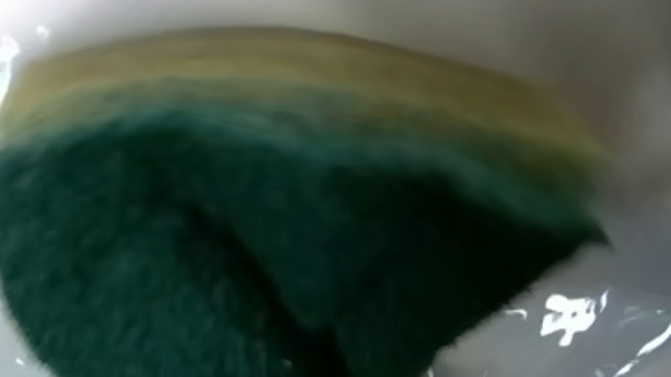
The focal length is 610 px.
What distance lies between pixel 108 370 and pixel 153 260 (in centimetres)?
2.2

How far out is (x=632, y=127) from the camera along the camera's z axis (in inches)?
4.35

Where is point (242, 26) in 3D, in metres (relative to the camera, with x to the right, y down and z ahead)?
(-0.014, -0.024, 0.092)

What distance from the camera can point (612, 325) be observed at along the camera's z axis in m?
0.121

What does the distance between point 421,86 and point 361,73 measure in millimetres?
10

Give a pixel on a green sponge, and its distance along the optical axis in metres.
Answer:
(244,283), 0.095 metres

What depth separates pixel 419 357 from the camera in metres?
0.109

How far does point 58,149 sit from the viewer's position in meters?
0.088

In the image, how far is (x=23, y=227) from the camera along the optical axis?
0.091 metres

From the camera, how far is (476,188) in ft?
0.337

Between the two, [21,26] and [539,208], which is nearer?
[21,26]

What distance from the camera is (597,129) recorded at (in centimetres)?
10.9

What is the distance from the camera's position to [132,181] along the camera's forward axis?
0.295ft

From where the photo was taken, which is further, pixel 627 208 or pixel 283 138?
pixel 627 208

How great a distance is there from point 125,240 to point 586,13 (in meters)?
0.083

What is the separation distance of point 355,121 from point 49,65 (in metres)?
0.047

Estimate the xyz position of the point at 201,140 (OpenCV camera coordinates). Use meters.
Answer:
(-0.020, -0.007, 0.090)
